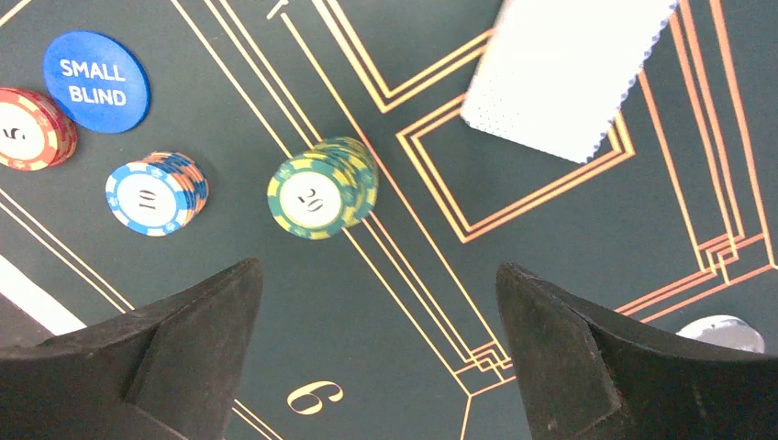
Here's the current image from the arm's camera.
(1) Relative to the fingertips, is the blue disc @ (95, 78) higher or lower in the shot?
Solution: Higher.
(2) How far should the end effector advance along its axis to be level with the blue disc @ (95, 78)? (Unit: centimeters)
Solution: 9.6 centimeters.
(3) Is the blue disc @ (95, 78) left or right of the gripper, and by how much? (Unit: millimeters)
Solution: 140 millimeters to the left.
